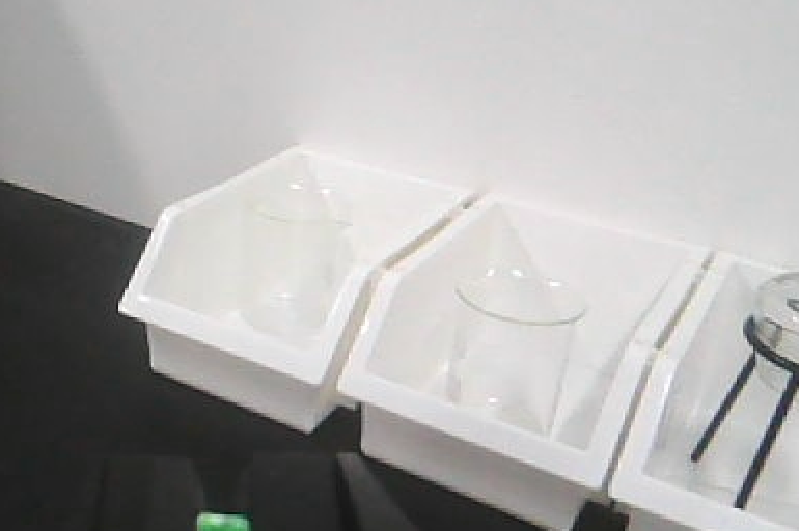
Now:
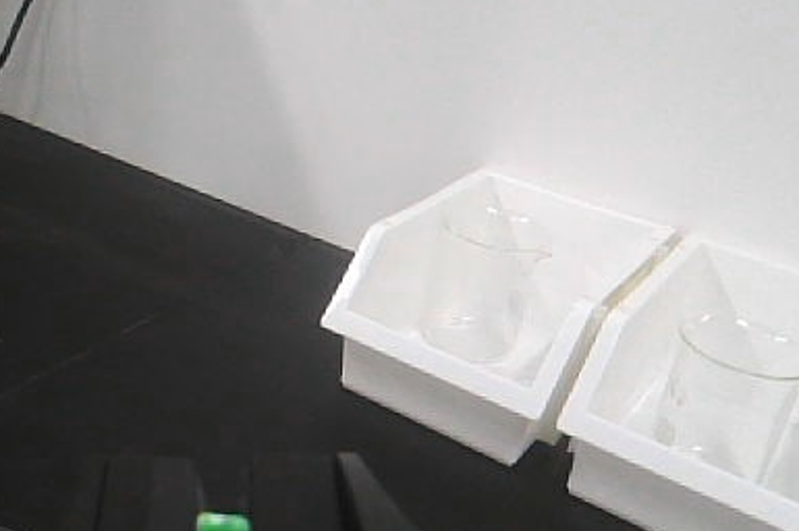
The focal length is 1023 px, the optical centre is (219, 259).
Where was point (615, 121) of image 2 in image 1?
[407, 89]
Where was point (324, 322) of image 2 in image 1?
[122, 309]
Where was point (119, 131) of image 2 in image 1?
out of view
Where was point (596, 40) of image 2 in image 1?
[381, 11]
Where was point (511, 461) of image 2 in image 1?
[310, 429]
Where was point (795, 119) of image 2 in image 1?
[566, 72]
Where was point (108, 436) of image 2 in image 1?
out of view
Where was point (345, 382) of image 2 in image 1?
[154, 367]
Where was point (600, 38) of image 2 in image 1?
[384, 8]
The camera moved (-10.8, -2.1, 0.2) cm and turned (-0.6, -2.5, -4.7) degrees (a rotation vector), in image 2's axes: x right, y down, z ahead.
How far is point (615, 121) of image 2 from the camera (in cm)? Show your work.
In image 1: (407, 89)
Lens distortion: small
Corrected for the turn = (407, 89) rotated by (0.6, 2.5, 4.7) degrees = (468, 94)
Disparity in x = 468 − 615 = -147 px
Pixels from centre = 468 − 219 = 249 px
Depth = (focal length × move right − pixels from centre × move ahead) / disparity = (1023 × (-10.8) − 249 × 0.2) / (-147) = (-11048.4 − 49.8) / (-147) = -11098.2 / (-147) = 75.5 cm
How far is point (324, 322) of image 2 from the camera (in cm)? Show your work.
In image 1: (122, 309)
Lens distortion: small
Corrected for the turn = (122, 309) rotated by (0.6, 2.5, 4.7) degrees = (164, 292)
Disparity in x = 164 − 324 = -160 px
Pixels from centre = 164 − 219 = -55 px
Depth = (focal length × move right − pixels from centre × move ahead) / disparity = (1023 × (-10.8) − (-55) × 0.2) / (-160) = (-11048.4 − (-11)) / (-160) = -11037.4 / (-160) = 69.0 cm
